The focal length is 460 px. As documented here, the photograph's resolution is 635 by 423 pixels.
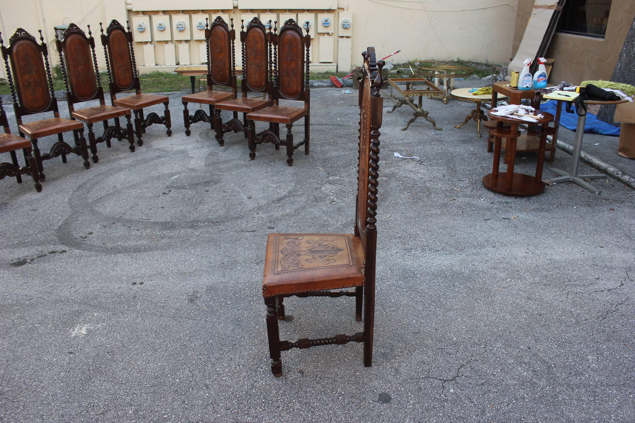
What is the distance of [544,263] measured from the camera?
3.43m

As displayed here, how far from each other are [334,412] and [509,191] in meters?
3.17

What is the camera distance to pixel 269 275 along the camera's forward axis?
230 cm

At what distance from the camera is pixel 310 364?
2.51 metres

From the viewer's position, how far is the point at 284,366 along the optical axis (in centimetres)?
250

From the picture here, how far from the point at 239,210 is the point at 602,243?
3098mm

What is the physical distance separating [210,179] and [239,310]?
8.14 ft

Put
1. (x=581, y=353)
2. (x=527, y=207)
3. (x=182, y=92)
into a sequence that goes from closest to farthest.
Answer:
(x=581, y=353) → (x=527, y=207) → (x=182, y=92)

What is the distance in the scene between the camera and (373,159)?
2.15m

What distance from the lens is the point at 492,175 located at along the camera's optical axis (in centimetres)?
494

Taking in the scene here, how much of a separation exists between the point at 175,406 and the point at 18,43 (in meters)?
4.86

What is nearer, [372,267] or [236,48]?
[372,267]

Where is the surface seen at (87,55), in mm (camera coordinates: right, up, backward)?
(-2936, 1984, -5918)

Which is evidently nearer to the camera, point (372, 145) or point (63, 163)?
point (372, 145)

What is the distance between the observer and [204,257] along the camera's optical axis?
3604 millimetres

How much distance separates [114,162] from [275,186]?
2.20 meters

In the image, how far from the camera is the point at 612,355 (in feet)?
8.24

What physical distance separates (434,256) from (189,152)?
370 cm

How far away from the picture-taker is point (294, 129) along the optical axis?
698 cm

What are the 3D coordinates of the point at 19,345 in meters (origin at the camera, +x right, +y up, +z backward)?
(-1.72, -0.77, -2.67)

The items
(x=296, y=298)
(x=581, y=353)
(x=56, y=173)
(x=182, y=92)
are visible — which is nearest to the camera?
(x=581, y=353)

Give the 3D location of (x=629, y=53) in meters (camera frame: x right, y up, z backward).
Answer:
(4.32, 2.19, -6.43)

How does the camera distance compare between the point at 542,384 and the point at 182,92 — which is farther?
the point at 182,92
